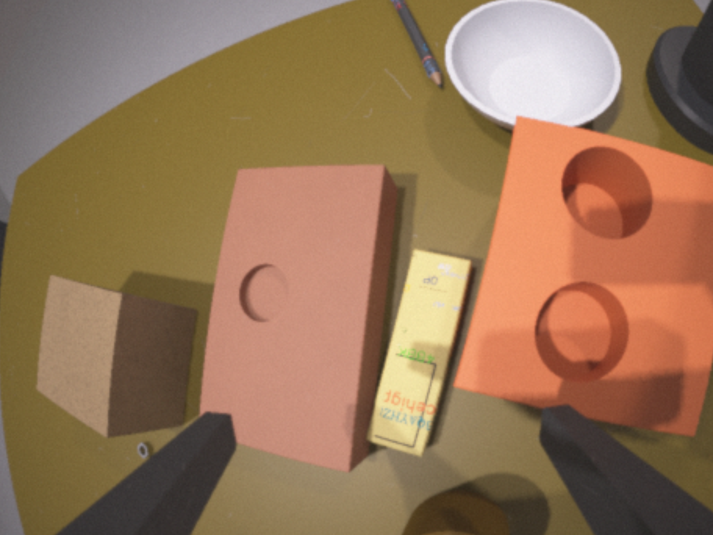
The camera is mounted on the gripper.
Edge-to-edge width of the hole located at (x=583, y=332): 31 mm
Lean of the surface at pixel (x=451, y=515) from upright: 0 deg
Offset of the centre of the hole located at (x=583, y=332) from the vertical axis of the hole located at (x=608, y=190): 48 mm
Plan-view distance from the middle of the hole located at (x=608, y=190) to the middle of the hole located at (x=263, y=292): 147 mm
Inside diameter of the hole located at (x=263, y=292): 28 mm
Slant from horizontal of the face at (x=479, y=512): 90 deg
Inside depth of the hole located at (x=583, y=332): 19 mm
